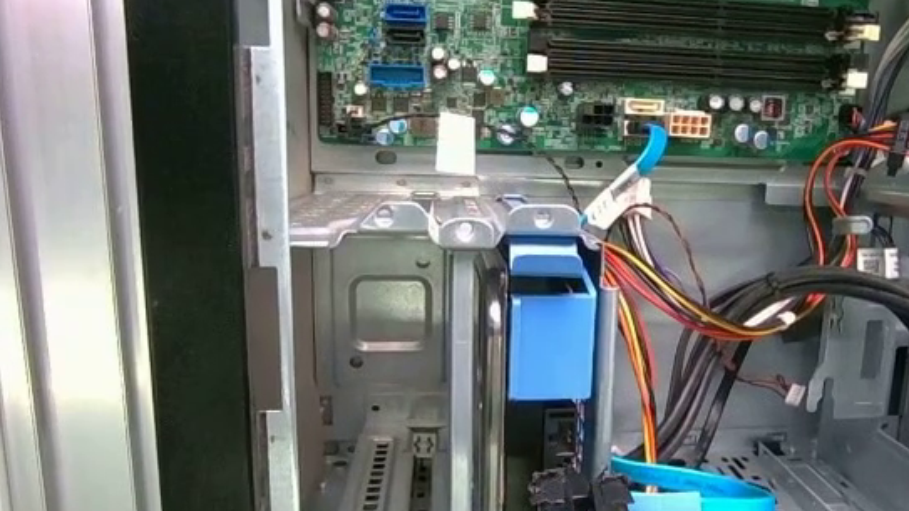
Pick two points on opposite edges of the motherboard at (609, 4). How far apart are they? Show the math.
Real span ~ 24.9 cm
Endpoints: (310, 0), (866, 8)
Span in pixels = sqrt((866 - 310)**2 + (8 - 0)**2) = 556 px
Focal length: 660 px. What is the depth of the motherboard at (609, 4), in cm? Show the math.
Distance from the camera = focal length * real span / span in pixels = 660 * 24.9 / 556 = 29.6 cm
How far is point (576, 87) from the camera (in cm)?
29.4
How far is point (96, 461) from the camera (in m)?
0.315
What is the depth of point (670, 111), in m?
0.298
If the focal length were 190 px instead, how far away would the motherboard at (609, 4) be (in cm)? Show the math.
Distance from the camera = focal length * real span / span in pixels = 190 * 24.9 / 556 = 8.5 cm
